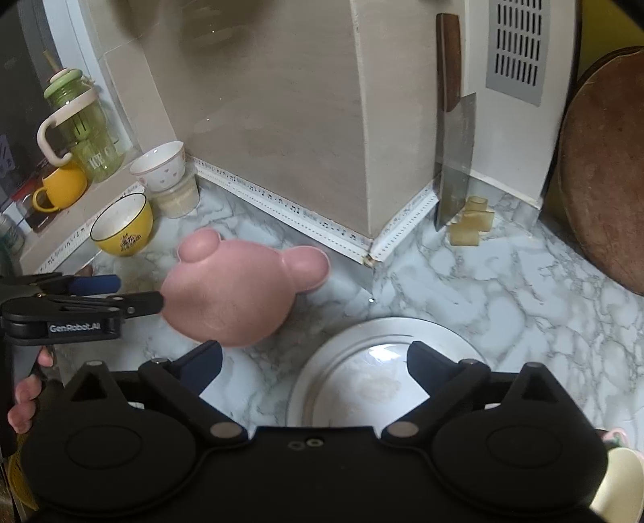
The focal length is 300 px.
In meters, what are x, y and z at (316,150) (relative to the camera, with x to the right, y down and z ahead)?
(0.000, -0.124, 0.283)

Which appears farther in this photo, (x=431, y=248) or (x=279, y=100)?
(x=431, y=248)

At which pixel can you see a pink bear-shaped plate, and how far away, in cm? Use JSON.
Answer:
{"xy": [238, 298], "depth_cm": 38.8}

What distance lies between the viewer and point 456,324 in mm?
323

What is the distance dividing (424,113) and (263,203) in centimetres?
25.3

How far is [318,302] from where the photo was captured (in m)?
0.371

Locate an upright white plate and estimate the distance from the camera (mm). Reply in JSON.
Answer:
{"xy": [387, 354], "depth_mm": 302}

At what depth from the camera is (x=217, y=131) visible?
0.399m

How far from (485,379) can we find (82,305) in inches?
9.08

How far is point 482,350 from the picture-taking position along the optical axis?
296 mm

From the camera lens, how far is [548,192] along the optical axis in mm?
360

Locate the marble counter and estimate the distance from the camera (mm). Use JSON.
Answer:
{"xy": [504, 289], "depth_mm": 339}

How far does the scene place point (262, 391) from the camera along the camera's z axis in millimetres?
306

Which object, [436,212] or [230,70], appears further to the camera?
[436,212]

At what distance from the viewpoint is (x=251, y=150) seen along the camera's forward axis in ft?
1.210

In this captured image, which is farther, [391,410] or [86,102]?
[86,102]

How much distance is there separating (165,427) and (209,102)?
429 mm

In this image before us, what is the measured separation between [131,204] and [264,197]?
30.2cm

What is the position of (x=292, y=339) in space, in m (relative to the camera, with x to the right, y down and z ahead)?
(-0.028, 0.076, 0.343)

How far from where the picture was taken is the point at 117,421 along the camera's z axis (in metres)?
0.051
